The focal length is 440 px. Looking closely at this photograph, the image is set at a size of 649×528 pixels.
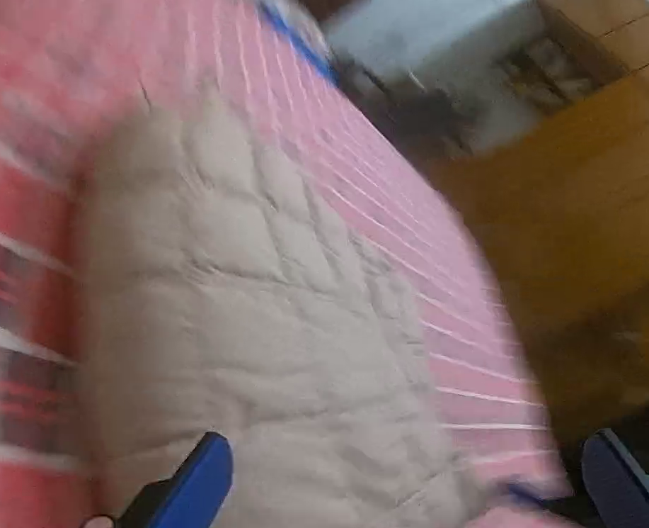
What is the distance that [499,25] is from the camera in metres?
2.509

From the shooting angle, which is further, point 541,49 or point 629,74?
point 541,49

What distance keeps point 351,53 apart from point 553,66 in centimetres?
130.6

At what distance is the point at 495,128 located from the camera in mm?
2544

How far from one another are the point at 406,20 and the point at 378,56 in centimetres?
30.6

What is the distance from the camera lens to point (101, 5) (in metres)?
0.280

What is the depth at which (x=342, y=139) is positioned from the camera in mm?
624

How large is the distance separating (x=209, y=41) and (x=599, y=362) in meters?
1.768

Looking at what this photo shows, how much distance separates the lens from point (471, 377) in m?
0.559

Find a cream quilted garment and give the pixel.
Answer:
(259, 324)

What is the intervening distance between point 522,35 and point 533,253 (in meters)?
1.921

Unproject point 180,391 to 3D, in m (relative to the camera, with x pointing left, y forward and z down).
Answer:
(0.051, 0.140, 0.042)

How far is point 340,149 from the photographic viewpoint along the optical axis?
1.962 feet

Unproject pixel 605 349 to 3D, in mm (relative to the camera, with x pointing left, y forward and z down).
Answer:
(-1140, 1482, 335)

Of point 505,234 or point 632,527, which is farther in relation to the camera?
point 505,234

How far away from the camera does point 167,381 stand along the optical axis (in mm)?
140

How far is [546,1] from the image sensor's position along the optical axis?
2.121 metres

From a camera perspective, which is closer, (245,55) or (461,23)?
(245,55)
